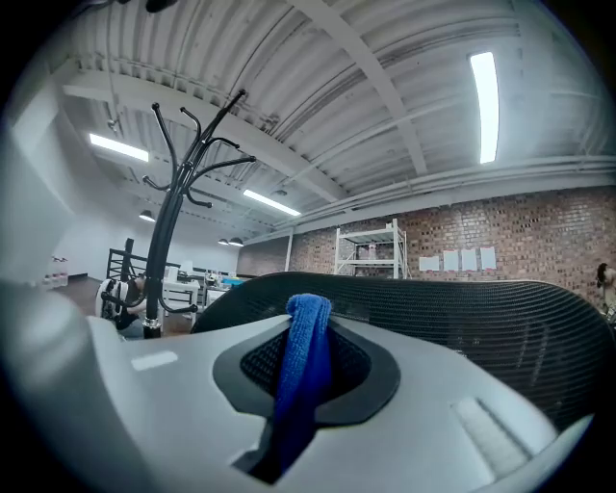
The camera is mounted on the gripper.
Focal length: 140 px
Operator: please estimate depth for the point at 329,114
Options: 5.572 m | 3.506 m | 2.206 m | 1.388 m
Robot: 1.388 m
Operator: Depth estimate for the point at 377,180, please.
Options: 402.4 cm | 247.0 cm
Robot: 247.0 cm
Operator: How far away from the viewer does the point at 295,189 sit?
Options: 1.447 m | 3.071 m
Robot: 3.071 m
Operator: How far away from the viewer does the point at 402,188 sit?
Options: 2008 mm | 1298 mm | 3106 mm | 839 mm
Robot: 2008 mm
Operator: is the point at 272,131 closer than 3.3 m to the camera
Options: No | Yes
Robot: Yes
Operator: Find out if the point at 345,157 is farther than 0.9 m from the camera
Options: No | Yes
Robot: Yes
